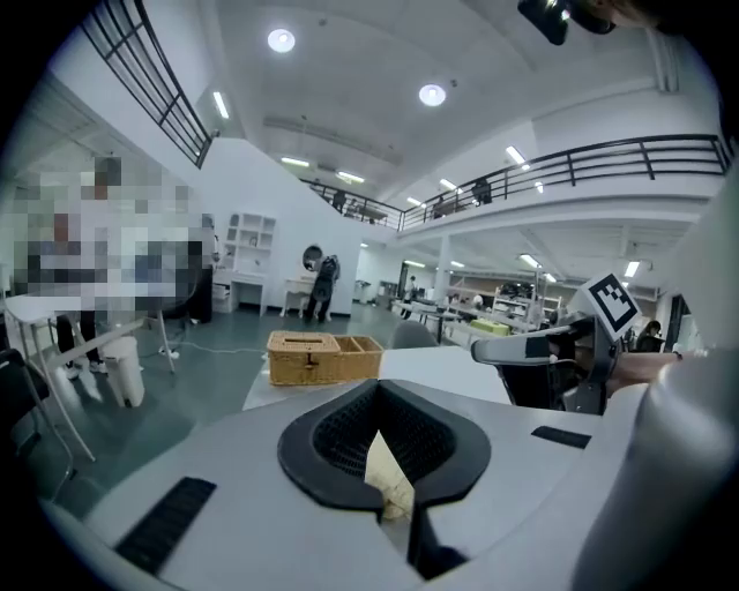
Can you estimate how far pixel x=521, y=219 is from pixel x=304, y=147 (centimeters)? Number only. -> 760.3
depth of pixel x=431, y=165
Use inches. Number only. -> 185.2
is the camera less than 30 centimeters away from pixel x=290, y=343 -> No
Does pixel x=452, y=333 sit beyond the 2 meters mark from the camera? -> Yes
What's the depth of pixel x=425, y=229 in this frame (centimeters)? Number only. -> 452.8
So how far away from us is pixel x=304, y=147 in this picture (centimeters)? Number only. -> 540.5
